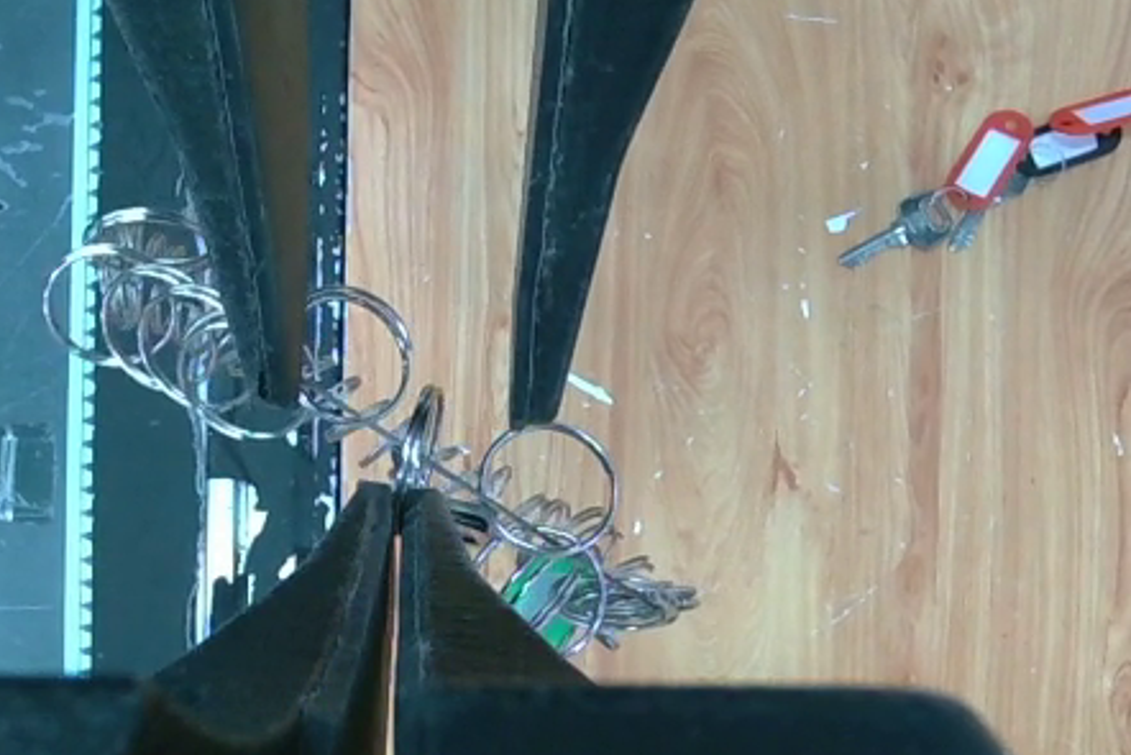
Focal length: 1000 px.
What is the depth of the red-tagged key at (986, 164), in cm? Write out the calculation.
Actual span ~ 4.8 cm
Edge pixels: (962, 206), (1016, 114)
Span in pixels = sqrt((1016 - 962)**2 + (206 - 114)**2) = 107 px
Depth = focal length * actual span / span in pixels = 1000 * 4.8 / 107 = 44.9 cm
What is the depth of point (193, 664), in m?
0.08
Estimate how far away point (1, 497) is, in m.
0.47
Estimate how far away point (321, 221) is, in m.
0.47
